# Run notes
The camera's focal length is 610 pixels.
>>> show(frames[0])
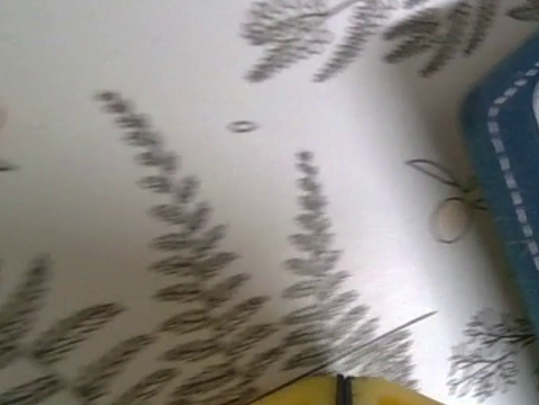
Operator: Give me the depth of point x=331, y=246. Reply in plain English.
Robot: Approximately 93 mm.
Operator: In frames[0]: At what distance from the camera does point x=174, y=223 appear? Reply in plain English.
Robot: Around 83 mm.
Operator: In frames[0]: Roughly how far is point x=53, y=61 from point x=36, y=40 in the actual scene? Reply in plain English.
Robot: Just about 3 mm.
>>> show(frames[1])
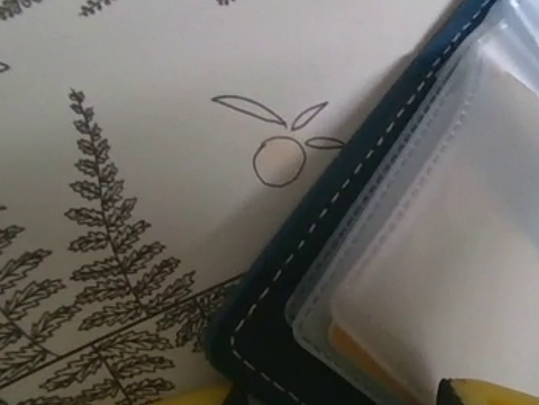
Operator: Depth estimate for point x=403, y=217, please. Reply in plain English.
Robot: Approximately 95 mm.
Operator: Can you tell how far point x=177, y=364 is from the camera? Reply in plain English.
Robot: Roughly 93 mm from the viewpoint.
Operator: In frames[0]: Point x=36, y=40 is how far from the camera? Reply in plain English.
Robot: Looks like 73 mm.
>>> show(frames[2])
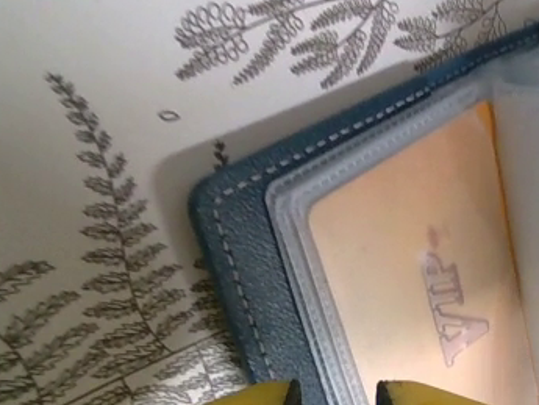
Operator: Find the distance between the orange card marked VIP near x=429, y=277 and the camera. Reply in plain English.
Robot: The camera is 124 mm from the orange card marked VIP near x=429, y=277.
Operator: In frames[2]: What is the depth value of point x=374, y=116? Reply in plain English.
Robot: The depth is 115 mm.
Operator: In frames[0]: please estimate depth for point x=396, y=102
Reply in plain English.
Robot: 94 mm or so.
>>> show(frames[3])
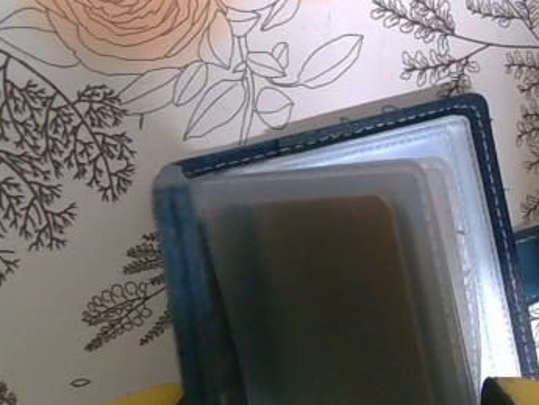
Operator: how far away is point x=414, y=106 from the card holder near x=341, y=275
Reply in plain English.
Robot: I get 77 mm.
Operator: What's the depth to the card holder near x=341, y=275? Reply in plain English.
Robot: Estimated at 87 mm.
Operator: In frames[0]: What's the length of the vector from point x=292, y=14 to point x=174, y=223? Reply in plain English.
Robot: 33 mm or so.
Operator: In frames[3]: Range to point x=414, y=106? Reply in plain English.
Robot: Point x=414, y=106 sits about 151 mm away.
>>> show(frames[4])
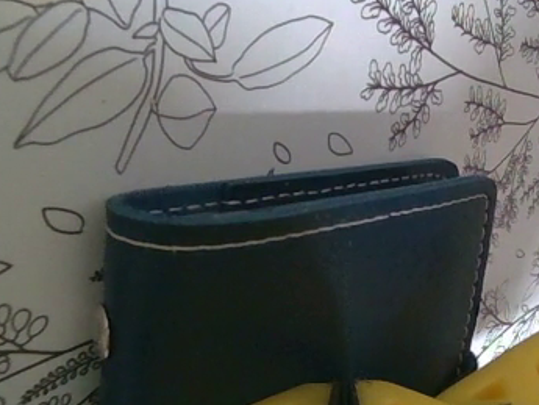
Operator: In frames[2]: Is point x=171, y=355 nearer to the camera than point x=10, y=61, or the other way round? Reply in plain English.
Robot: Going with point x=10, y=61.
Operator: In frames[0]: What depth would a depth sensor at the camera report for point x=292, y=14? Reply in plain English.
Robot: Point x=292, y=14 sits about 85 mm away.
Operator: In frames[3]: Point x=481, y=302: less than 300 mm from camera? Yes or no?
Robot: Yes
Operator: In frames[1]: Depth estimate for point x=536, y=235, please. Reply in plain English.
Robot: Somewhere near 102 mm.
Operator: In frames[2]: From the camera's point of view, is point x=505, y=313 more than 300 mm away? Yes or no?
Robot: No
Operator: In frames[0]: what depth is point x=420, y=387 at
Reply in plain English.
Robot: 104 mm from the camera.
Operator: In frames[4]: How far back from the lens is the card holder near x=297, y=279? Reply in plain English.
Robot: That's 82 mm.
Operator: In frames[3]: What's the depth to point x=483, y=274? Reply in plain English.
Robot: Maybe 153 mm.
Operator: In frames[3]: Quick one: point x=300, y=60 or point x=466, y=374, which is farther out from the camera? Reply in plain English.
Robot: That's point x=300, y=60.
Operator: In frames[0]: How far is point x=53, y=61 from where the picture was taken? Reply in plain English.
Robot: 74 mm, roughly.
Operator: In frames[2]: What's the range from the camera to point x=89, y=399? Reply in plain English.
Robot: I'd estimate 99 mm.
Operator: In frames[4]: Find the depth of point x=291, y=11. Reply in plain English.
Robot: 90 mm.
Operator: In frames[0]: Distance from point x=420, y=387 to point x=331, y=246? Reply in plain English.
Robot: My estimate is 32 mm.
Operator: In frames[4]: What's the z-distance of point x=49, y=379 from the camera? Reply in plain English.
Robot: Roughly 79 mm.
